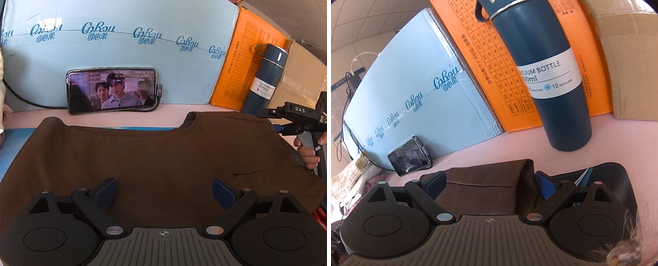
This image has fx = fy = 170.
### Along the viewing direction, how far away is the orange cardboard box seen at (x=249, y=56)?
15.4 in.

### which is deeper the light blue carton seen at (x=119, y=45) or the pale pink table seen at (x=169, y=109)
The pale pink table.

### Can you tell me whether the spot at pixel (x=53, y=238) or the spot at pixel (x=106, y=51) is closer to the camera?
The spot at pixel (x=53, y=238).

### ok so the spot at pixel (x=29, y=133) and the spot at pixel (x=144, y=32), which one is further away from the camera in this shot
The spot at pixel (x=144, y=32).

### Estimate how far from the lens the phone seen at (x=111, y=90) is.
11.1 in.

